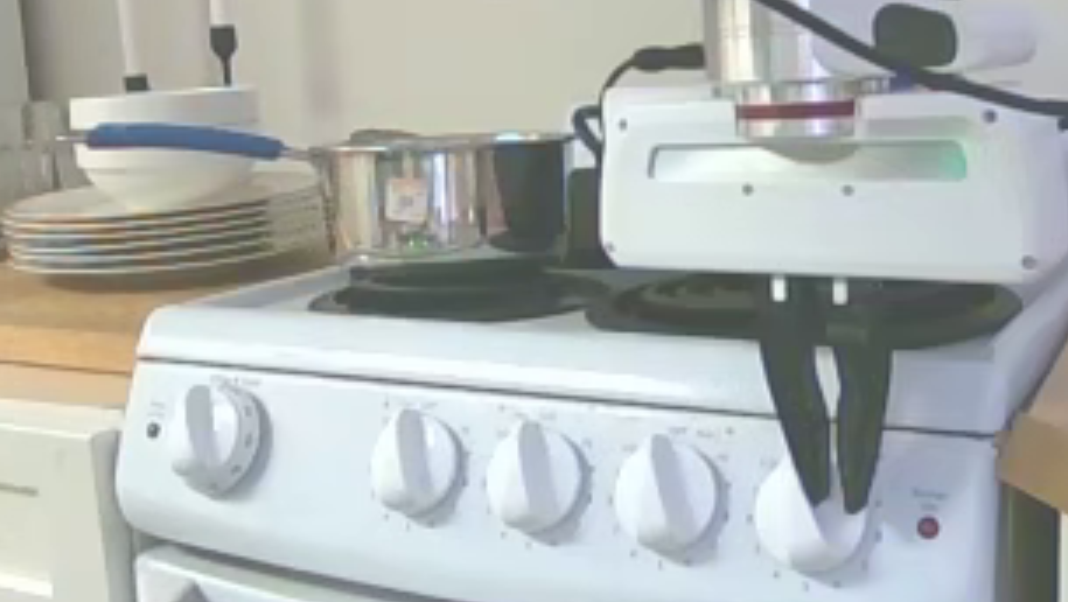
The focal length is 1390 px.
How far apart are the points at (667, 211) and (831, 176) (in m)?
0.08
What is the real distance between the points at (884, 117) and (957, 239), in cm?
5.4
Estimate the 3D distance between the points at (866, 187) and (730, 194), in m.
0.06
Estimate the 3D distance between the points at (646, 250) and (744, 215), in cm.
5.2
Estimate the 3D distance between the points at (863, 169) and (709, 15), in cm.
8.6
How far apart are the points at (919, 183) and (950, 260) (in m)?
0.03
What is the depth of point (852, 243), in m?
0.55
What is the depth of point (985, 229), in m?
0.51
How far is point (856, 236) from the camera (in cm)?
54.4
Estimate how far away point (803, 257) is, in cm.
55.9
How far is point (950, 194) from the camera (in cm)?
51.9
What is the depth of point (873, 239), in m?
0.54
